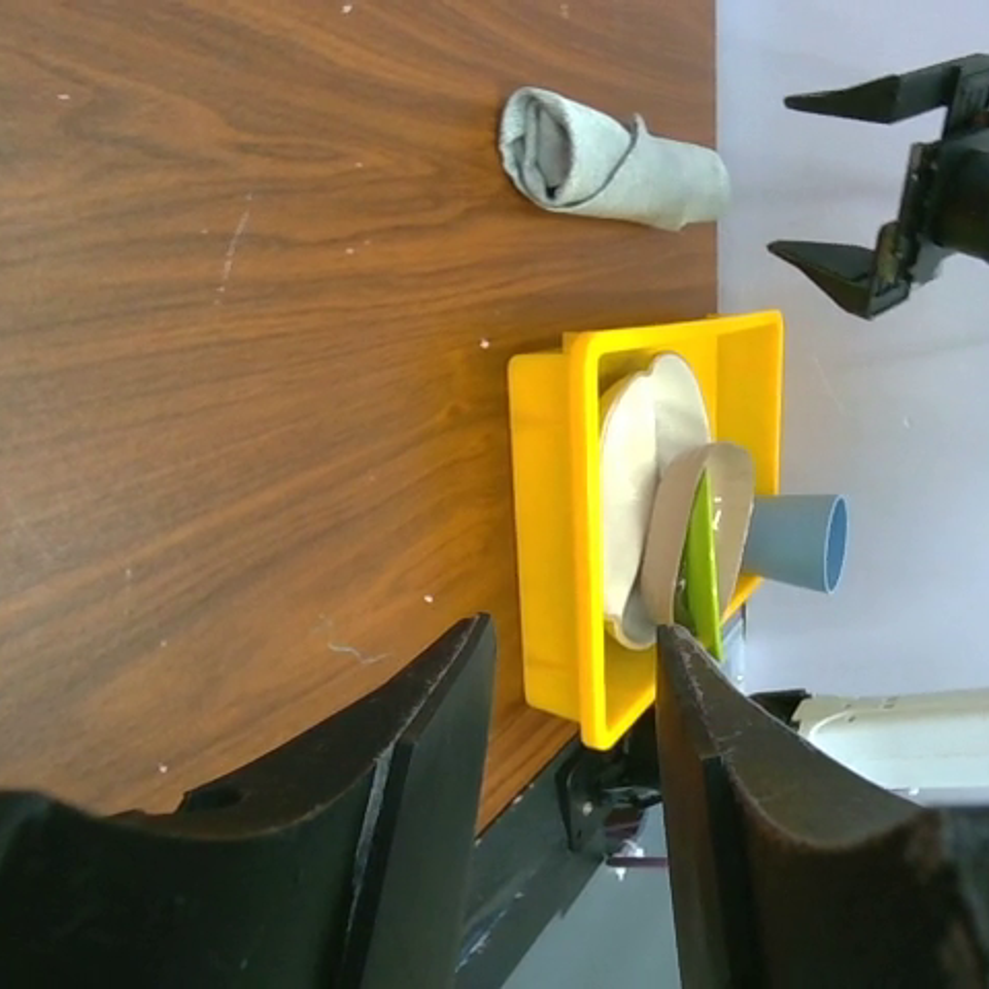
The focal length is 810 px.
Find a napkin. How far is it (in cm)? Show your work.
Position in the image: (608, 165)
Opposite edges: (597, 217), (623, 126)
Size in the image = sqrt((623 - 597)^2 + (217 - 126)^2) = 95 px
True size: about 5.4 cm
Depth = focal length * true size / size in the image = 810 * 5.4 / 95 = 46.0 cm
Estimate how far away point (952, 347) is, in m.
0.721
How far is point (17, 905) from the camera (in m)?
0.033
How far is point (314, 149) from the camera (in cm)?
32.4
